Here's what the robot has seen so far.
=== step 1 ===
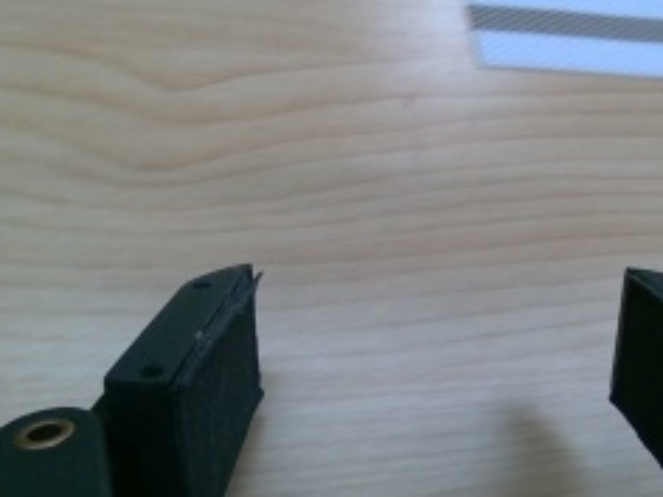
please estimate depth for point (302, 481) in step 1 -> 10.6 centimetres
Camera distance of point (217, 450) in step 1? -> 7.8 centimetres
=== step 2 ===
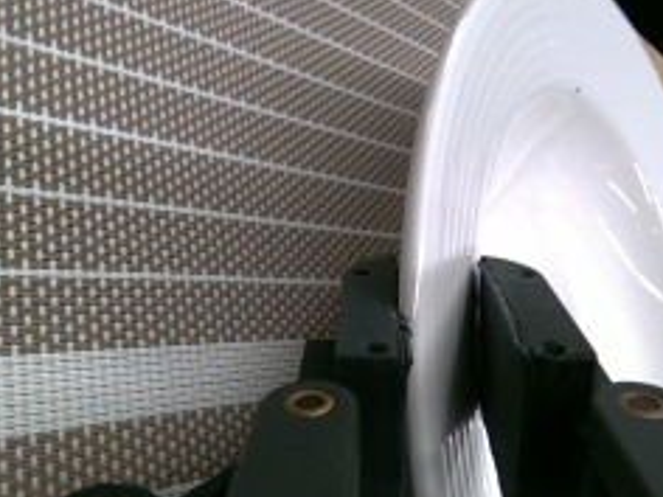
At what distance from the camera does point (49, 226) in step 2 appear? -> 10.0 centimetres
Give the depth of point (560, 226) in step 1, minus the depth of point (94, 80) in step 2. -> 2.4 centimetres
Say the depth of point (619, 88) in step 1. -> 16.3 centimetres
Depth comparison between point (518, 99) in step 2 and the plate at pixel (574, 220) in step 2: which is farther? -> The plate at pixel (574, 220) in step 2
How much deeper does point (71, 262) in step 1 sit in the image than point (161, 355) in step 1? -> 5.5 centimetres
